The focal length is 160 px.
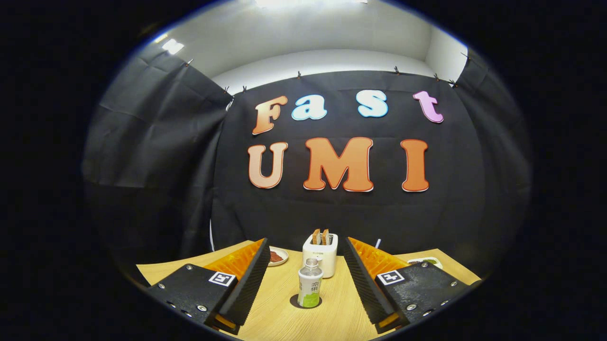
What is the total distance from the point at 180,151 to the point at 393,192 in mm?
1267

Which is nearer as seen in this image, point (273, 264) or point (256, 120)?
point (273, 264)

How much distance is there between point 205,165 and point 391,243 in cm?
129.9

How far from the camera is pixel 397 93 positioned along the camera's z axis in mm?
716

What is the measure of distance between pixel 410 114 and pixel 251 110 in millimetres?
1111

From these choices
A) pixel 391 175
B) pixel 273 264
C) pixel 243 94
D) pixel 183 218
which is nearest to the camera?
pixel 273 264

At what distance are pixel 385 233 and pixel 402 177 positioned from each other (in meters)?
0.308

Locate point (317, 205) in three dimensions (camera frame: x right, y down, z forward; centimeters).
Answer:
(5.2, 16.0, 74.1)

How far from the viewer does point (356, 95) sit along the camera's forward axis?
0.797 m

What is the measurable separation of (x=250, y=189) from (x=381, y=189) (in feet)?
2.418

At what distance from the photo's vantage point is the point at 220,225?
3.149 ft

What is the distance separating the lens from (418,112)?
65.1 cm

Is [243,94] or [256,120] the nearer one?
[256,120]

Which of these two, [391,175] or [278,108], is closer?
[391,175]

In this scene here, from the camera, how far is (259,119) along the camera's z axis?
1.003 m

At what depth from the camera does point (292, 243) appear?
0.777 m

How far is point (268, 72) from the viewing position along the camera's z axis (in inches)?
52.85

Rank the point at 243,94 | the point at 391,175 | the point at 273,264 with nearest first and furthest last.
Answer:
the point at 273,264, the point at 391,175, the point at 243,94

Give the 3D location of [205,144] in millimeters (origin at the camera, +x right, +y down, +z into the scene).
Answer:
(-774, -282, 974)

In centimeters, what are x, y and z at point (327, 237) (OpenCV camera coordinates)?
(7.7, 26.8, 54.6)

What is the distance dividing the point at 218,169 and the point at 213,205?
31.5 cm

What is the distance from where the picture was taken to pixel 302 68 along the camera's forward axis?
1171 millimetres

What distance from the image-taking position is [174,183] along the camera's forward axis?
72.6cm
